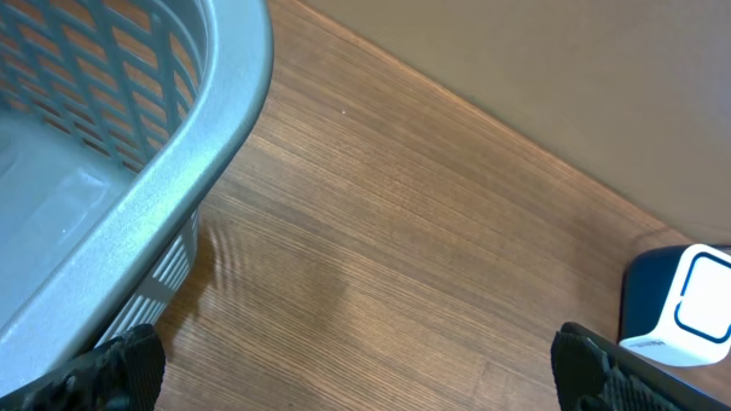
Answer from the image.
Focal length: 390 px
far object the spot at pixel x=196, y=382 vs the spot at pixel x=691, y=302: The spot at pixel x=691, y=302.
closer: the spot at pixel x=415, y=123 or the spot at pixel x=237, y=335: The spot at pixel x=237, y=335.
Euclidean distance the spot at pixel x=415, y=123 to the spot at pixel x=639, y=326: 33.2cm.
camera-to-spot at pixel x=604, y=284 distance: 46.8cm.
